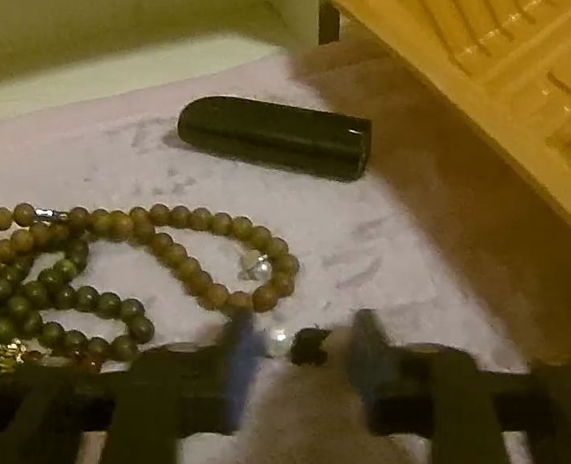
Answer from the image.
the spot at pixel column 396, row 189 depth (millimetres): 215
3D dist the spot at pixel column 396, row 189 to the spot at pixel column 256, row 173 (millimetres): 53
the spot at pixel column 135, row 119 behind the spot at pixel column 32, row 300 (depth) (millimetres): 83
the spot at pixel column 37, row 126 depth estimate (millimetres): 252
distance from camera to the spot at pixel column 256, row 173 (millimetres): 224
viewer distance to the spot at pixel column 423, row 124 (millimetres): 244
